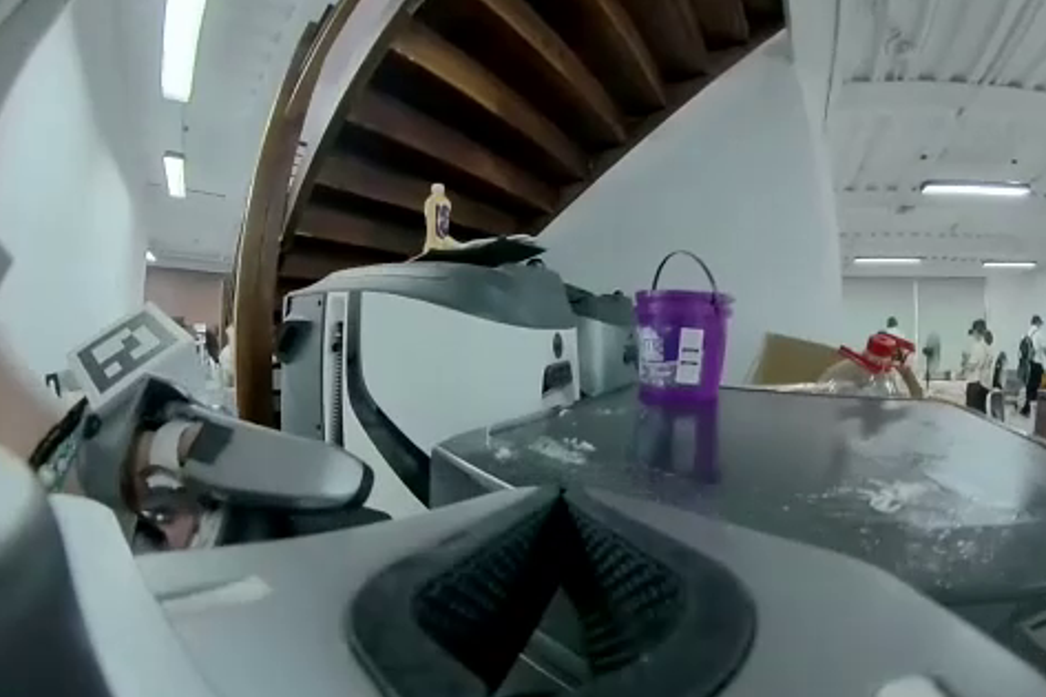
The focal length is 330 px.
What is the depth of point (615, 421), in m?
0.374
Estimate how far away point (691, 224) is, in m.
1.507
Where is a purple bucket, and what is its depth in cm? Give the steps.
Location: (680, 324)
Edges: (637, 327), (726, 327)
Size in the image = 726 − 637 = 89 px
Actual size ≈ 13.8 cm
Depth = focal length × actual size / size in the image = 330 × 13.8 / 89 = 51.2 cm
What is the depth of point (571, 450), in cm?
27.7
